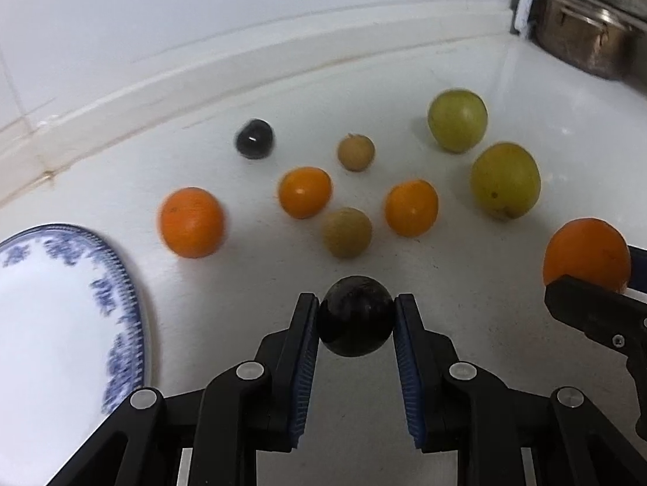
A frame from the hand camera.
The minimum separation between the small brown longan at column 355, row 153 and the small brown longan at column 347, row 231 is 2 inches.
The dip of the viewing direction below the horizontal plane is 51°.
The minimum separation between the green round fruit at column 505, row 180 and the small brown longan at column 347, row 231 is 3 inches.
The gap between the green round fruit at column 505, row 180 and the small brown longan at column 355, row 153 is 3 inches.
